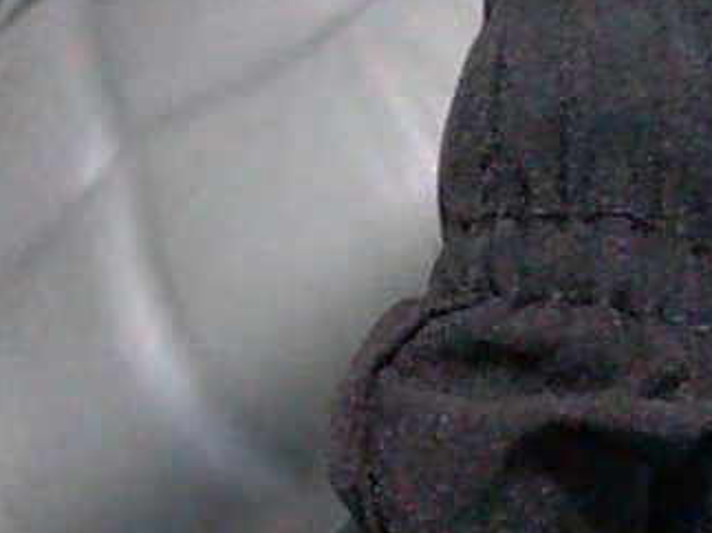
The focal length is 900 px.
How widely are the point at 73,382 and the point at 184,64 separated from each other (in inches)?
8.66

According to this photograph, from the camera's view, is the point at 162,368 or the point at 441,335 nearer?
the point at 441,335

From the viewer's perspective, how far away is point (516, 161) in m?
0.076

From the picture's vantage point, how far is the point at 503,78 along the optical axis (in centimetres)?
8.1

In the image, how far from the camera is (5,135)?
2.178 feet

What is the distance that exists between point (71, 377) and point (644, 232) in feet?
1.530

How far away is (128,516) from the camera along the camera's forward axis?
1.581 feet

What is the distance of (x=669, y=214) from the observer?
2.93 inches

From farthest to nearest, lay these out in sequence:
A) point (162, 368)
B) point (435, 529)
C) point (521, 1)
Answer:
point (162, 368) → point (521, 1) → point (435, 529)

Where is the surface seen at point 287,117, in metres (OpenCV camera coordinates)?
(-0.037, -0.081, 0.509)

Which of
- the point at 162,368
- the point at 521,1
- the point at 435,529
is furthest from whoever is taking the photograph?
the point at 162,368

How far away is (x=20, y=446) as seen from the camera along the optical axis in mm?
499

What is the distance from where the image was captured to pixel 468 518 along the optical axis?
60mm

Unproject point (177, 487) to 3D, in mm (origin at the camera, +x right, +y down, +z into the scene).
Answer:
(-94, 118, 477)

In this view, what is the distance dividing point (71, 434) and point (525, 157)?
1.491 ft

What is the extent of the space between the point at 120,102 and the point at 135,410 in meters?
0.238

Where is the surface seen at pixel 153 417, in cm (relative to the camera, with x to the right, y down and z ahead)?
(-10.5, 7.9, 47.3)

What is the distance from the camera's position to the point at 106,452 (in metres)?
0.478

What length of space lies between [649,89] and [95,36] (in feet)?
2.157

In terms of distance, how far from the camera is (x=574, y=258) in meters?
0.071

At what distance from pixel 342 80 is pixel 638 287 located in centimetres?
44.0

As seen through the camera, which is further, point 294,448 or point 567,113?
point 294,448

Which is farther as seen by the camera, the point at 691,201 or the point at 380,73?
the point at 380,73
